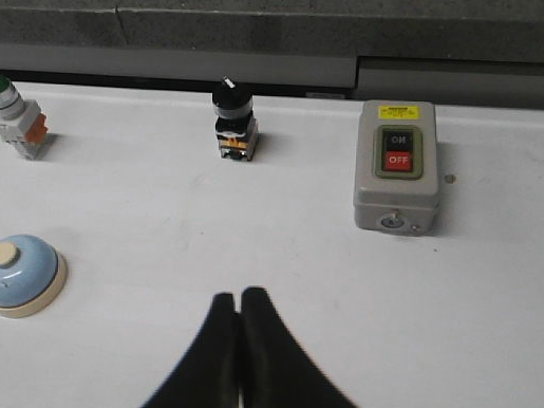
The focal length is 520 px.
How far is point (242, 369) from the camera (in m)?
0.087
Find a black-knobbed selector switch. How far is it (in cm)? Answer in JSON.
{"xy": [232, 97], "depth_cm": 43.0}
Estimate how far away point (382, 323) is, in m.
0.361
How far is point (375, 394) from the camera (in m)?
0.332
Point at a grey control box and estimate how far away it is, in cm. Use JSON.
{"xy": [397, 198], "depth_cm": 37.5}
